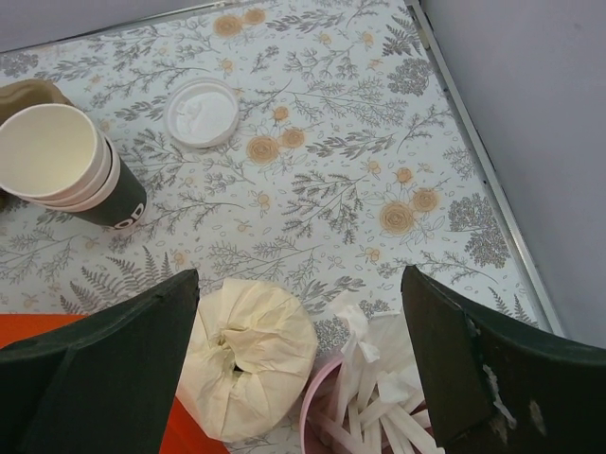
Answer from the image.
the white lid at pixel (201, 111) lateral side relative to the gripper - Left.
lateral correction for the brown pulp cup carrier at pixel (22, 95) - Left.
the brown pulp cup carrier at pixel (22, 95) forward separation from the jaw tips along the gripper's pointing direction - 28.6 cm.
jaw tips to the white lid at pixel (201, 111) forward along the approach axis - 33.1 cm.
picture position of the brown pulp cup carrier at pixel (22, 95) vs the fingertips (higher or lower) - Higher.
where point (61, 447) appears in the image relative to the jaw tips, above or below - Below.
